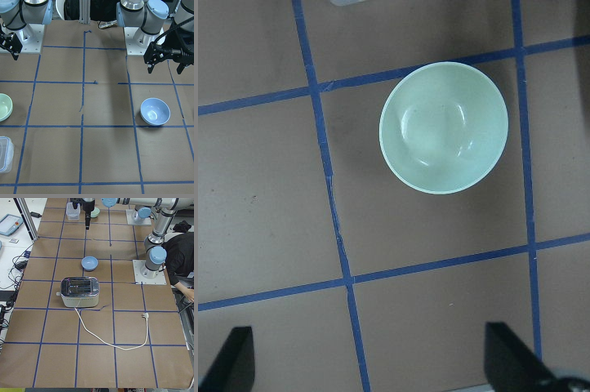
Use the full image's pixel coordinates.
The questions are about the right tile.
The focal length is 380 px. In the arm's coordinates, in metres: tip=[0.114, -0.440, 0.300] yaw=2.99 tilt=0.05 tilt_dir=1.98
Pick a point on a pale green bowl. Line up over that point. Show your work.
Pale green bowl: pixel (444, 127)
Spot straight below the gripper: (341, 204)
Offset right in the picture ≈ 0.122 m
Offset up in the picture ≈ 0.089 m
Picture right, in the arm's axes = (cos(yaw), sin(yaw)) = (cos(2.99), sin(2.99)) = (-0.989, 0.151)
Picture up, in the arm's axes = (-sin(yaw), cos(yaw)) = (-0.151, -0.989)
Move = offset right · picture right + offset up · picture up = 0.122 · (-0.989, 0.151) + 0.089 · (-0.151, -0.989) = (-0.134, -0.070) m
New position = tip + move = (0.114, -0.440) + (-0.134, -0.070) = (-0.020, -0.510) m
Length of the move = √((-0.134)² + (-0.070)²) = 0.151 m
Already lined up (within 0.02 m)? 0.151 ≥ 0.02, so no
